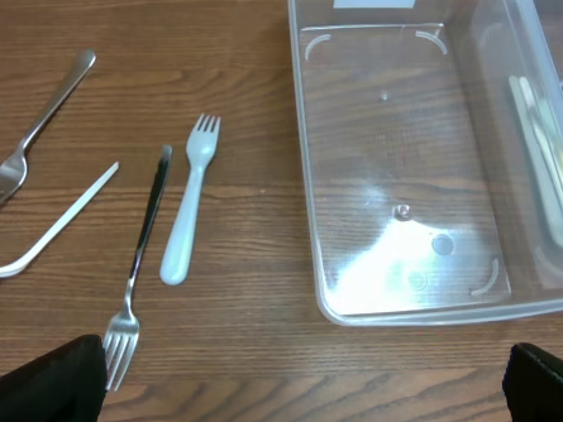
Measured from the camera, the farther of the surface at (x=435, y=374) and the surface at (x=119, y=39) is the surface at (x=119, y=39).
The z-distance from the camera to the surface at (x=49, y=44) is 16.4 in.
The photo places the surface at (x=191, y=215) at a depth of 13.9 in.
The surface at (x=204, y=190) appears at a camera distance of 14.3 in.
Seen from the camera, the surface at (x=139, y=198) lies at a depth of 14.2 in.
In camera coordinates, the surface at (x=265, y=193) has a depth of 14.2 in.
